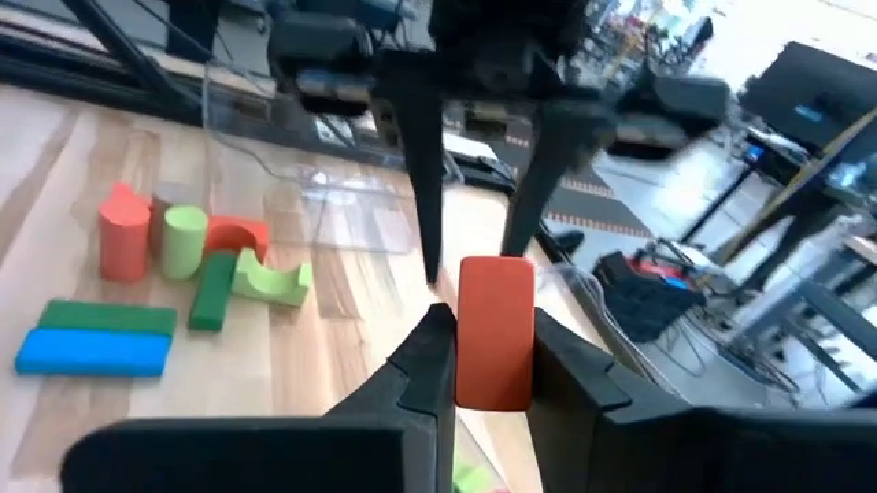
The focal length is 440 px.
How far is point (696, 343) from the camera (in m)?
2.53
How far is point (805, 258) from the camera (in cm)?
276.7
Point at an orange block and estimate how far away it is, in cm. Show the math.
Location: (498, 278)
Endpoints: (493, 410), (497, 258)
Size in pixels = sqrt((497 - 493)^2 + (410 - 258)^2) = 152 px
Physical size ≈ 3.0 cm
Distance from the camera = focal length * physical size / size in pixels = 440 * 3.0 / 152 = 8.7 cm
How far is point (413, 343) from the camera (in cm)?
8.2
